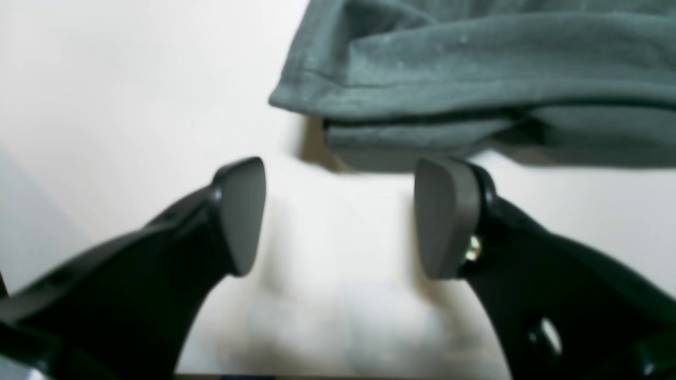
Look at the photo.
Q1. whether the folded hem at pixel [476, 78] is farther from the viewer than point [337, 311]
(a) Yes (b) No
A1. (b) No

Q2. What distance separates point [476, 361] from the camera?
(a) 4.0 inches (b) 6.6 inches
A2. (b) 6.6 inches

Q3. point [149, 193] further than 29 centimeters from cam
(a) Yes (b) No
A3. (b) No

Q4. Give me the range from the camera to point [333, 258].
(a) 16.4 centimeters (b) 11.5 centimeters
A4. (a) 16.4 centimeters

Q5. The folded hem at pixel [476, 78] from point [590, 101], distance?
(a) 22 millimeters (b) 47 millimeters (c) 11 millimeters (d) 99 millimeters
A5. (b) 47 millimeters

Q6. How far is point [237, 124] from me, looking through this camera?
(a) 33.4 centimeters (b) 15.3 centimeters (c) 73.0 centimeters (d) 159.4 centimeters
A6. (b) 15.3 centimeters

